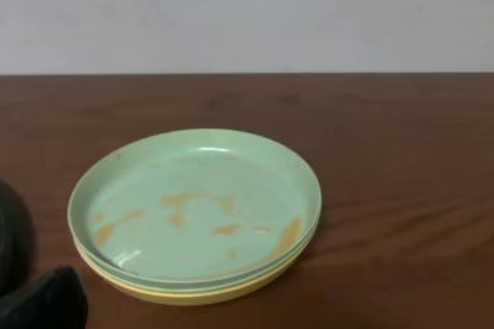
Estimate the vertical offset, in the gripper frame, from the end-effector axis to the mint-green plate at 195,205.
Down: 13.1 centimeters.

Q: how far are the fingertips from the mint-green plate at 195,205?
27.4 centimeters.

